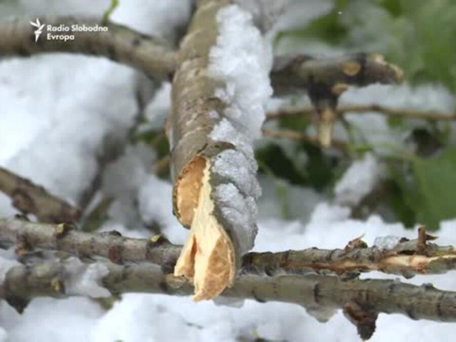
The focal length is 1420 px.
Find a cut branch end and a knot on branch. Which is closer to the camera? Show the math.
Cut branch end: pixel (205, 243), depth: about 81.2 cm
Knot on branch: pixel (361, 318), depth: about 89.6 cm
Compare the depths: 81.2 < 89.6
Closer to the camera: cut branch end
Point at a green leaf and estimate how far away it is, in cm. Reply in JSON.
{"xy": [448, 184], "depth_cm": 121.0}
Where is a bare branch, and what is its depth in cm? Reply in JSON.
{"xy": [379, 110], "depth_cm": 130.0}
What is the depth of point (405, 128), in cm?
133.4
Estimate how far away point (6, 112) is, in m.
1.302
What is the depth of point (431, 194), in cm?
120.9
